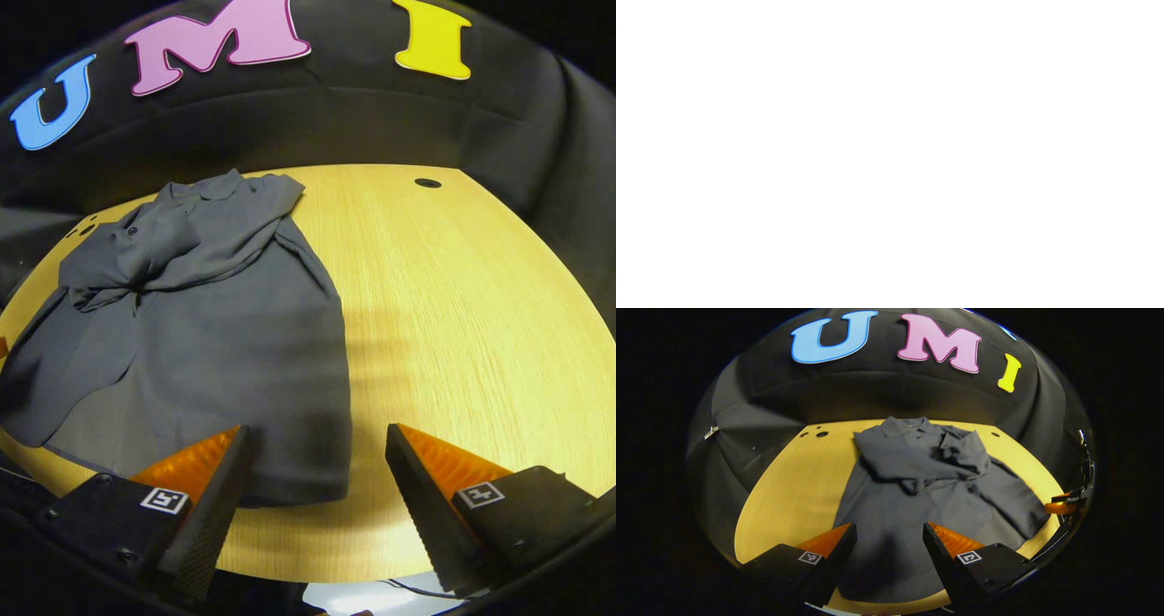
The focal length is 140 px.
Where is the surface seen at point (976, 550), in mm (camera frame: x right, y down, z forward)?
(60, 66, 63)

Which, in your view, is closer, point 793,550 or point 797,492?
point 793,550

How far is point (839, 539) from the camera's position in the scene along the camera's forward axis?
0.315 feet

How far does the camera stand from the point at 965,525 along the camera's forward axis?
0.617 feet

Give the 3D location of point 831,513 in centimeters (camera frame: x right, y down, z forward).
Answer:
(-10.7, 10.0, 22.2)

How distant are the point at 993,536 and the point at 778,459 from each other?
0.613m

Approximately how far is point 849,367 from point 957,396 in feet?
1.567

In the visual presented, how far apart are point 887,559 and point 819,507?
16.4 centimetres

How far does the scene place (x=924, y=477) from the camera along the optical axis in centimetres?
25.9

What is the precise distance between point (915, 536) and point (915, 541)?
0.033ft

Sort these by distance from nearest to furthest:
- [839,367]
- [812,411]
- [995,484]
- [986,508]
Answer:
1. [986,508]
2. [995,484]
3. [839,367]
4. [812,411]

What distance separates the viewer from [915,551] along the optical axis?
16.1 centimetres

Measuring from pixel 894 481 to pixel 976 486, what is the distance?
0.177 metres

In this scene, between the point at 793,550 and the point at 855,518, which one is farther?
the point at 855,518

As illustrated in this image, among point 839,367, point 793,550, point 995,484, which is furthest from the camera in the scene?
point 839,367

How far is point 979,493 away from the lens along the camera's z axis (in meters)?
0.238

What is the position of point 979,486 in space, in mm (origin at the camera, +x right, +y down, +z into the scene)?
(196, 49, 249)

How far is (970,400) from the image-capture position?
1.665ft

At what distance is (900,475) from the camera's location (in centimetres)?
26.5

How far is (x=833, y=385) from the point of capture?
417 mm

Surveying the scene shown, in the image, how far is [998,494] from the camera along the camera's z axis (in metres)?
0.227

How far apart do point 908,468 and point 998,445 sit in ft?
1.599
